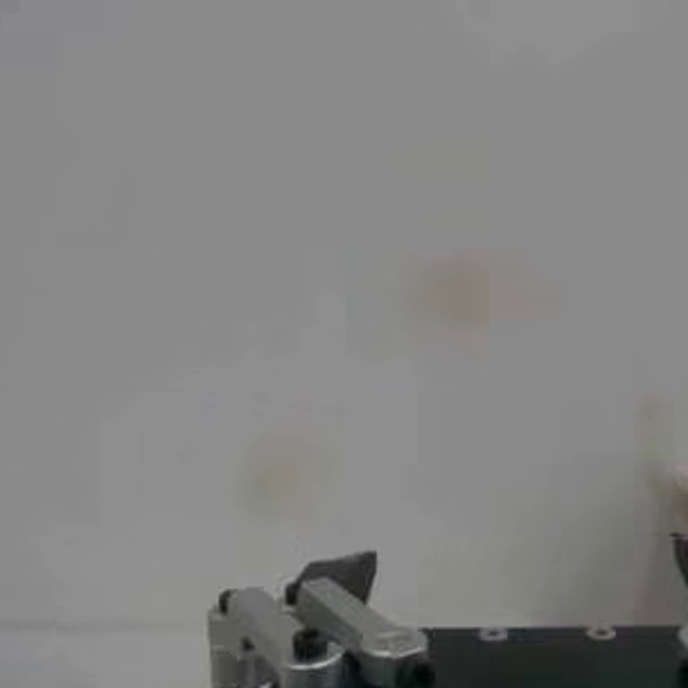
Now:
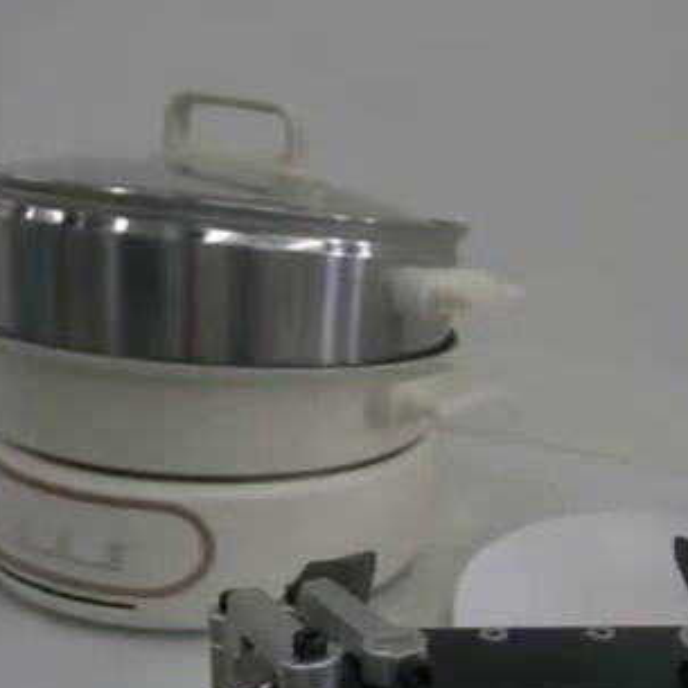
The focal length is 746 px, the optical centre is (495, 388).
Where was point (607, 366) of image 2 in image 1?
[145, 523]
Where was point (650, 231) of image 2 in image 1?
[174, 372]
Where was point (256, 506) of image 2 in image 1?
out of view
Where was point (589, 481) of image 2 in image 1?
[122, 664]
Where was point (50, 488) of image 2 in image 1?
out of view
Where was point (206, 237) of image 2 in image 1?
out of view
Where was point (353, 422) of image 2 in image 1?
out of view
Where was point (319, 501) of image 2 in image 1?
out of view
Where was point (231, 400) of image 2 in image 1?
out of view
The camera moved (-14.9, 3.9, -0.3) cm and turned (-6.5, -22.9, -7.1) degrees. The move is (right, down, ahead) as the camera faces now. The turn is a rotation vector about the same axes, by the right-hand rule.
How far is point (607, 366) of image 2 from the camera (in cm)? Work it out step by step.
Match in image 1: (145, 523)
Lens distortion: small
With the camera's turn undone = (145, 523) rotated by (6.5, 22.9, 7.1) degrees = (460, 405)
Parallax in x = 460 - 607 = -147 px
Pixels from centre = 460 - 495 = -35 px
Depth = (focal length * move right - pixels from centre * move ahead) / parallax = (746 * (-14.9) - (-35) * (-0.3)) / (-147) = (-11115.4 - 10.5) / (-147) = -11125.9 / (-147) = 75.7 cm
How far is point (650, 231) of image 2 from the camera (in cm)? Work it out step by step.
Match in image 1: (174, 372)
Lens distortion: small
With the camera's turn undone = (174, 372) rotated by (6.5, 22.9, 7.1) degrees = (497, 272)
Parallax in x = 497 - 650 = -153 px
Pixels from centre = 497 - 495 = 2 px
Depth = (focal length * move right - pixels from centre * move ahead) / parallax = (746 * (-14.9) - 2 * (-0.3)) / (-153) = (-11115.4 - (-0.6)) / (-153) = -11114.8 / (-153) = 72.6 cm
